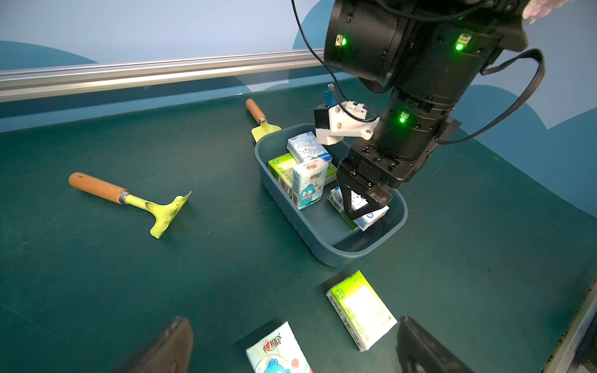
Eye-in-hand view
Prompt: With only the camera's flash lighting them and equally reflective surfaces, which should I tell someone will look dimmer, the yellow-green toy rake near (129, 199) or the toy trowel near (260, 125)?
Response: The toy trowel.

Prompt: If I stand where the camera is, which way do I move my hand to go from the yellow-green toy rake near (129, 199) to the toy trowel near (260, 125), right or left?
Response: Right.

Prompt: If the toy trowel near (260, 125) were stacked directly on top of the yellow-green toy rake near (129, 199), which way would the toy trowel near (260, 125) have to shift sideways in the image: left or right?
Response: Left.

